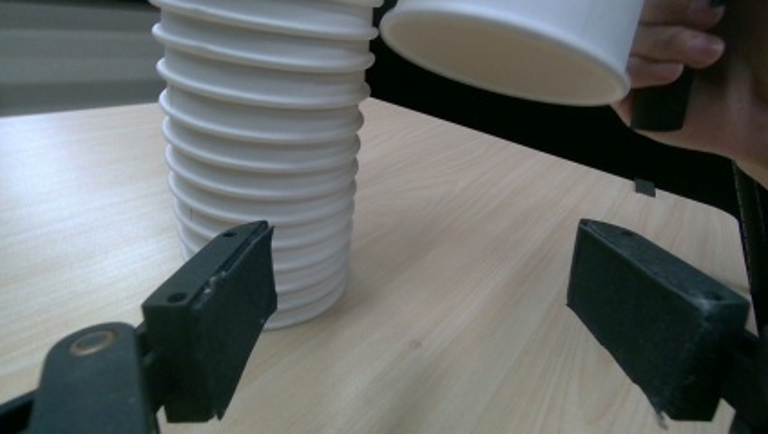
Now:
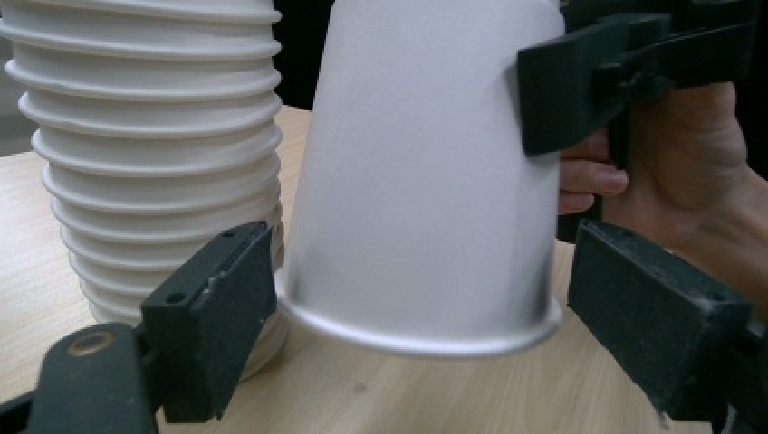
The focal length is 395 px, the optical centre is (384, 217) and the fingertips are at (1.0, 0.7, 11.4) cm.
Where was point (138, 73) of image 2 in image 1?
[260, 42]
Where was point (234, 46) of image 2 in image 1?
[339, 25]
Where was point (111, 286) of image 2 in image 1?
[199, 230]
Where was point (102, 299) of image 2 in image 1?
[191, 241]
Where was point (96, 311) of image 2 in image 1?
[185, 252]
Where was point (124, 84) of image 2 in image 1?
[248, 49]
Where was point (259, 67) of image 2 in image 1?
[356, 47]
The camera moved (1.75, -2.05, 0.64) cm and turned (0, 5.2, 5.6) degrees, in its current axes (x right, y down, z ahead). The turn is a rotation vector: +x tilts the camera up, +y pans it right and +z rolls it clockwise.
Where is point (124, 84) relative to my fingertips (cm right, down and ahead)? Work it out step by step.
Match in image 1: (248, 49)
Lens distortion: small
With the camera's turn undone = (248, 49) rotated by (0, -5.2, -5.6) degrees = (190, 59)
Parallax in x = 190 − 124 = 66 px
Pixels from centre = 190 − 384 = -194 px
Depth = (focal length × move right − pixels from centre × move ahead) / parallax = (395 × 1.75 − (-194) × 0.64) / 66 = (691.25 − (-124.16)) / 66 = 815.41 / 66 = 12.4 cm
Right of the camera = (x − centre x) × depth / focal length = (124 − 384) × 12.4 / 395 = -8.2 cm
Down from the camera = (y − centre y) × depth / focal length = (84 − 217) × 12.4 / 395 = -4.2 cm
From the fingertips = (right, down, depth) − fingertips = (-8.2, -4.2, 12.4) − (1.0, 0.7, 11.4) = (-9.2, -4.9, 1.0) cm
Between the fingers? no
